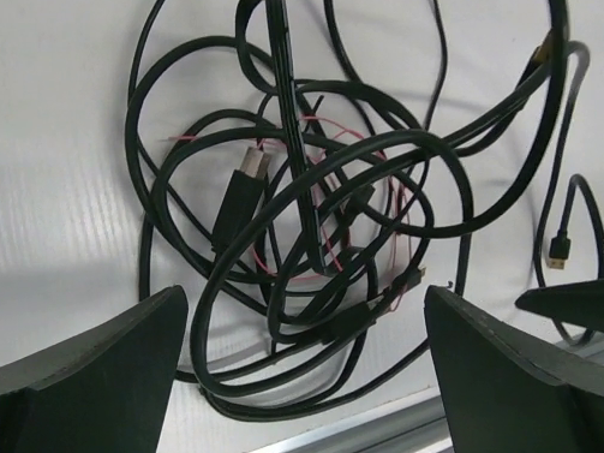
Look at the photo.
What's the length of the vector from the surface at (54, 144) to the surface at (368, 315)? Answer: About 193 mm
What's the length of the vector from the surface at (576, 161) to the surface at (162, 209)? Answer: About 378 mm
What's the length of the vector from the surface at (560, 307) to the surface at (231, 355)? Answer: About 168 mm
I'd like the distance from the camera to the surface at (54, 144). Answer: About 219 mm
